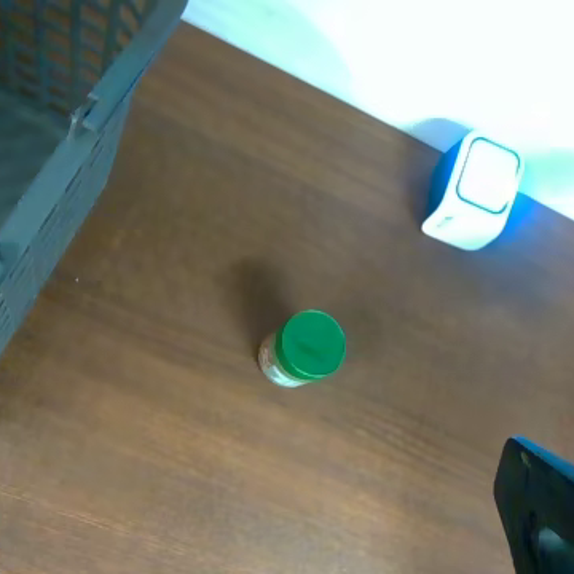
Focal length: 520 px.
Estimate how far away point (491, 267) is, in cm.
70.4
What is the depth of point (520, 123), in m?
0.666
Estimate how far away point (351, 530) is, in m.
0.544
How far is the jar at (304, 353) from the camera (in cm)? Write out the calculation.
Physical span ~ 6.2 cm
Edge pixels: (283, 325), (323, 377)
Span in the image = sqrt((323 - 283)**2 + (377 - 325)**2) = 66 px
Depth = focal length * physical span / span in the image = 520 * 6.2 / 66 = 48.8 cm
